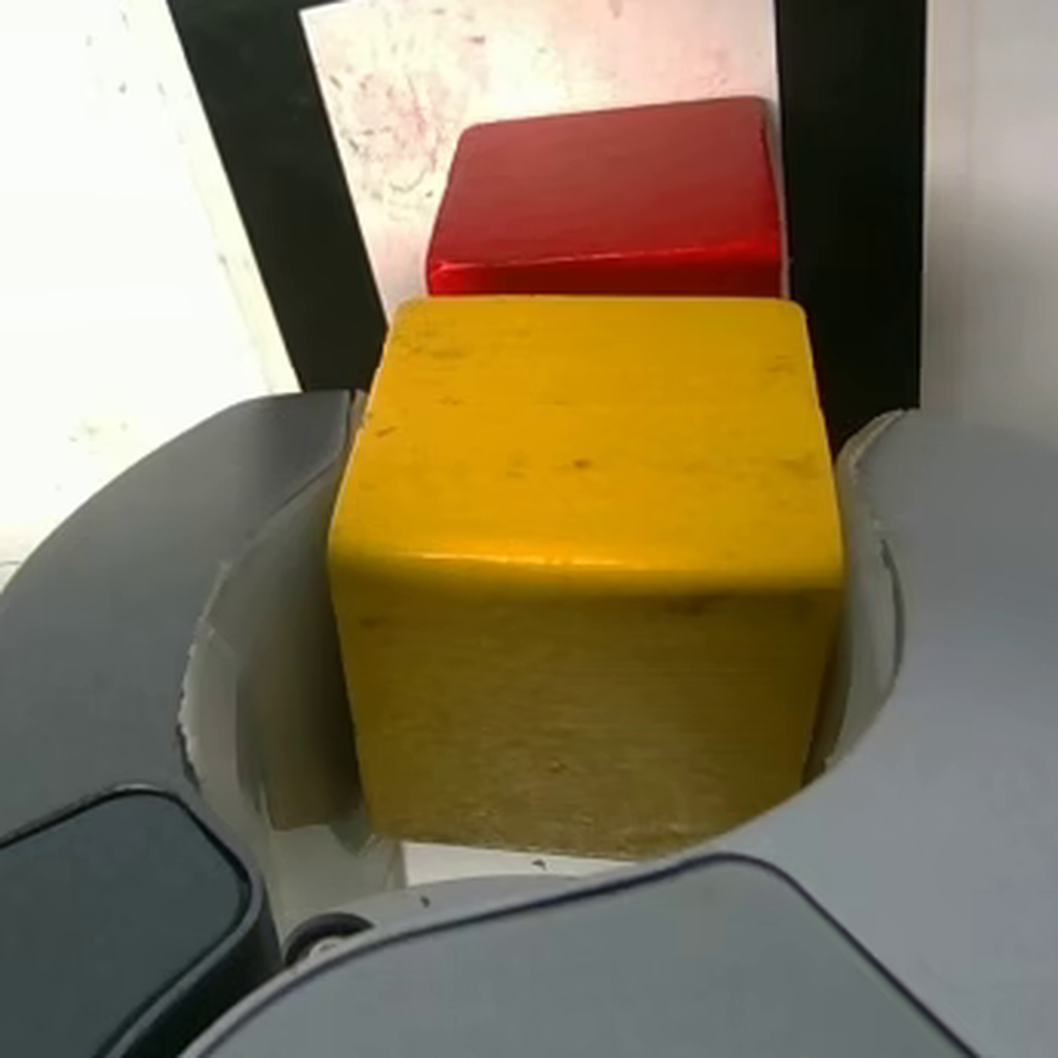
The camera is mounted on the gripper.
Input: Let's figure out how wide the yellow cube at pixel (584, 538) is.
[A] 27 mm
[B] 39 mm
[C] 13 mm
[D] 19 mm
Output: B
Input: Please determine how far apart the red cube at pixel (639, 200) and the yellow cube at pixel (584, 538) are.
[A] 137 mm
[B] 63 mm
Output: B
Input: Could you estimate how far the red cube at pixel (639, 200) is from the camera?
[A] 39 mm
[B] 141 mm
[C] 74 mm
[D] 20 mm
Output: B
